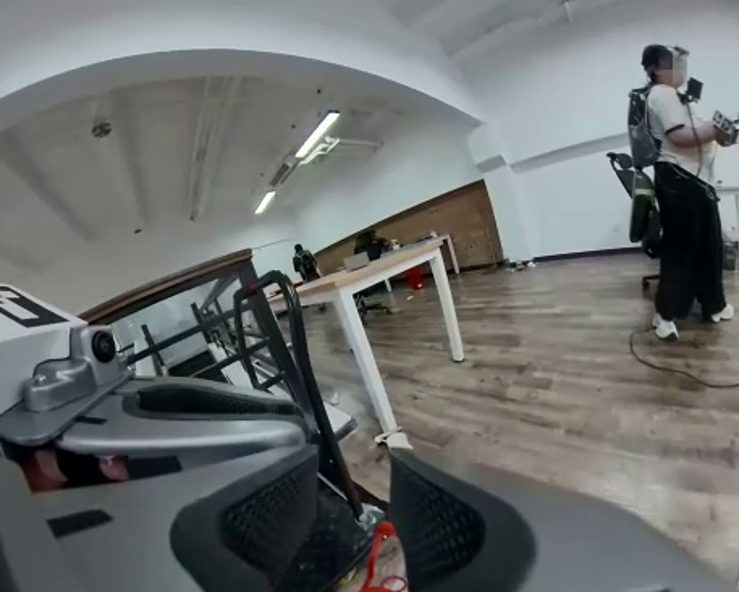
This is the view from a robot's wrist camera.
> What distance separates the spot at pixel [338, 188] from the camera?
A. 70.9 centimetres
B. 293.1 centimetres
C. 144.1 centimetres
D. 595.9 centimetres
D
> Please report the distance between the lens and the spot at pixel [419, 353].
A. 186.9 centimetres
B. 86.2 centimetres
A
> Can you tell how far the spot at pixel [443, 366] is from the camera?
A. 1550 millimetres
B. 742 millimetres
A
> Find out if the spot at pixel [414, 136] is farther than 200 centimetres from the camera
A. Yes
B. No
A
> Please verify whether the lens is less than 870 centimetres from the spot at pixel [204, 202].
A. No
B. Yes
B
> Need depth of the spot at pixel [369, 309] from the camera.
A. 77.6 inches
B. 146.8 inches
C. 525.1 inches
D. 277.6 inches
B
